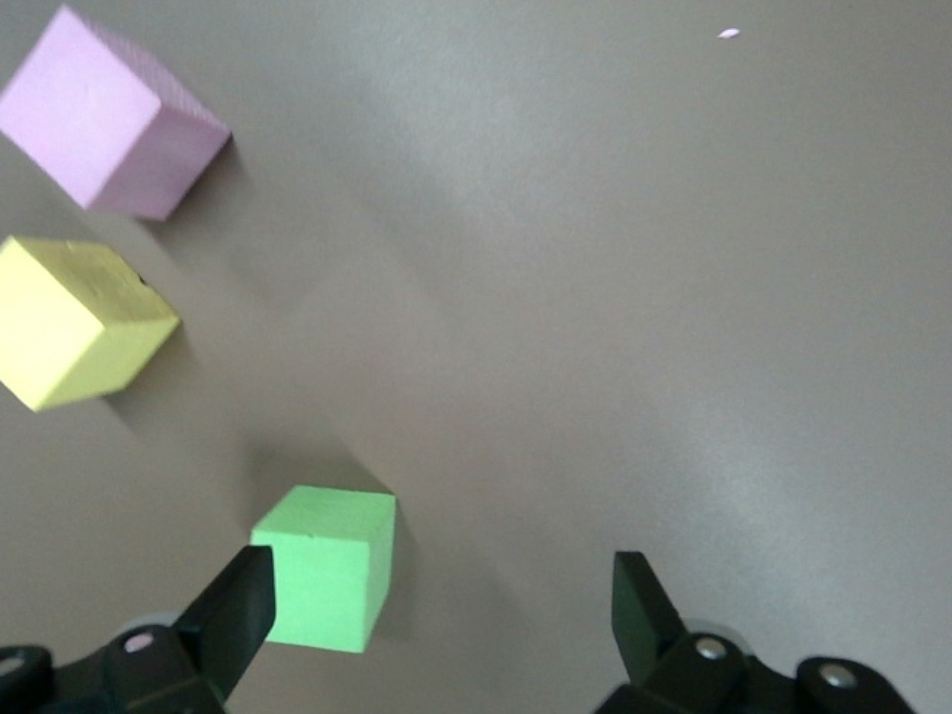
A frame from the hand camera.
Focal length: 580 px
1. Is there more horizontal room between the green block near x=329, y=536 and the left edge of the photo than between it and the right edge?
No.
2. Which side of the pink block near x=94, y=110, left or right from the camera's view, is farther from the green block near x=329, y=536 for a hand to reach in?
Left.
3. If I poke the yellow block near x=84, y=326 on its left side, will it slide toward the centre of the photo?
Yes.
